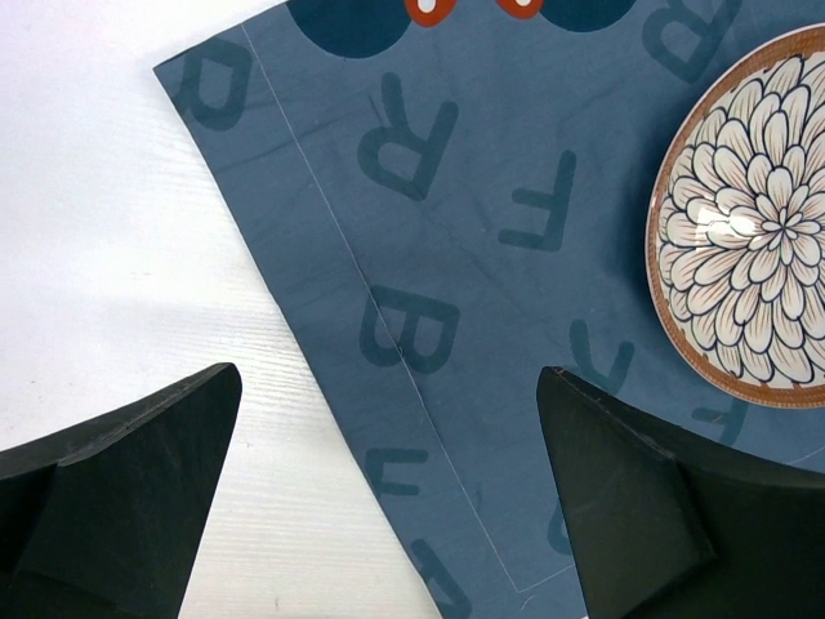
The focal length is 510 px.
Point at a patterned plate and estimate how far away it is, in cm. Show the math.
Pixel: (737, 205)
Edge pixels: (736, 66), (736, 395)
Size in pixels = 395 - 66 = 329 px
Actual size: about 17.4 cm
Distance from the camera = focal length * actual size / size in pixels = 510 * 17.4 / 329 = 27.0 cm
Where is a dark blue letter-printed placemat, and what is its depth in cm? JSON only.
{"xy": [436, 187], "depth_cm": 27.8}
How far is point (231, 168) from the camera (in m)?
0.267
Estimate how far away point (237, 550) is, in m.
0.310
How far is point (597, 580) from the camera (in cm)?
10.4
